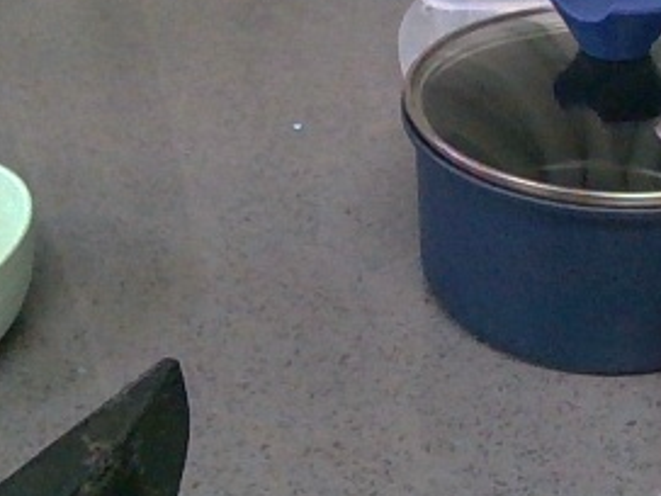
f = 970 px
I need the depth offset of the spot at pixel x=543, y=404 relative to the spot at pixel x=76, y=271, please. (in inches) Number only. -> -4
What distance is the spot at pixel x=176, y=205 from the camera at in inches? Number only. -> 20
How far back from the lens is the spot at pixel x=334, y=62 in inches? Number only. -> 25
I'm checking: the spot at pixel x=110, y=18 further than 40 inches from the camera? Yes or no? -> no
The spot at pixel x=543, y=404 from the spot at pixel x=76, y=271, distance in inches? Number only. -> 9
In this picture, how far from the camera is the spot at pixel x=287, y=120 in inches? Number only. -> 22
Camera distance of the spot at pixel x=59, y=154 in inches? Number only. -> 22
